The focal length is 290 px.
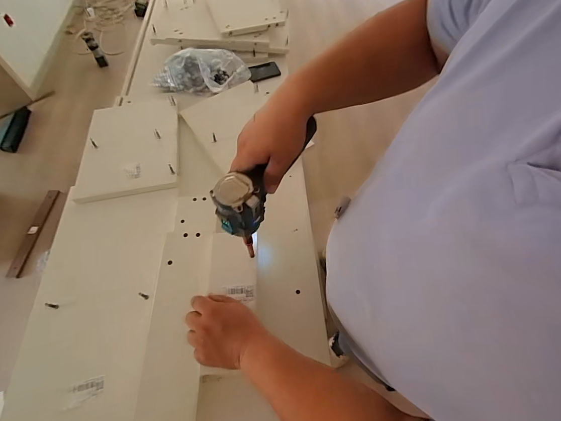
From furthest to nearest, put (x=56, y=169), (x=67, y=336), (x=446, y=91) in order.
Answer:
1. (x=56, y=169)
2. (x=67, y=336)
3. (x=446, y=91)

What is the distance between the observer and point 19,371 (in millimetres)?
545

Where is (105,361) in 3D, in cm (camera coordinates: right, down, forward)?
(-34.6, 29.8, 56.9)

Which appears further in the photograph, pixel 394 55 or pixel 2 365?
pixel 2 365

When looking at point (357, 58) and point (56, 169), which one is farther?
point (56, 169)

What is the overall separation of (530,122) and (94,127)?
98.2 centimetres

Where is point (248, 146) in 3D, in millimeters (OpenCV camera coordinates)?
(-40, -81, 364)

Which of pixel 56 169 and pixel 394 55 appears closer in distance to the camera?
pixel 394 55

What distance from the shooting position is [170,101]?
895mm

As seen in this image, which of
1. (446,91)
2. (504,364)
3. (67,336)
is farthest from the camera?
(67,336)

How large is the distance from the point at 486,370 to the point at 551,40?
0.215m

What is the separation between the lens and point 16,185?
6.725 ft

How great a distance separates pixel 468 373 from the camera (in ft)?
0.639

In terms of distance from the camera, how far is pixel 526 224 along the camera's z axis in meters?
0.175

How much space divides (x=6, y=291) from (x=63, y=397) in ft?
5.505

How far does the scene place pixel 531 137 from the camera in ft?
0.592

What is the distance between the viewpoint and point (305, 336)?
0.658m

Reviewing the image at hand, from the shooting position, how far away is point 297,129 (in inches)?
14.43

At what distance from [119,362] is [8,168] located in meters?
2.286

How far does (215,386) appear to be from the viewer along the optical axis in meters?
0.515

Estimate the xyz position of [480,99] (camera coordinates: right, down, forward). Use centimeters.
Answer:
(15.1, -8.3, 21.7)

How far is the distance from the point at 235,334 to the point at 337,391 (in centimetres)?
16.2

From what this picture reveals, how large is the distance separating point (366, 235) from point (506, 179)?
0.179 metres
